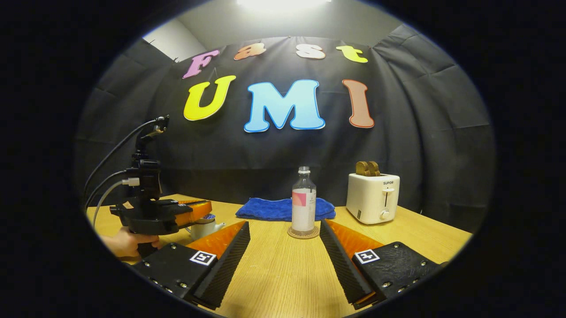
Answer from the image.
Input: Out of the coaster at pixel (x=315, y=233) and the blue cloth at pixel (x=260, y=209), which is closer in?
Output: The coaster is closest.
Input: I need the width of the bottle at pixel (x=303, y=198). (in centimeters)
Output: Somewhere near 5.6 cm.
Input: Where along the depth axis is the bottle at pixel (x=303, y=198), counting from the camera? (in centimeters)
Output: I'd estimate 31.2 cm.
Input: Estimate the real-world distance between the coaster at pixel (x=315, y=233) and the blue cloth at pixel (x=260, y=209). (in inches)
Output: 9.1 in or so.
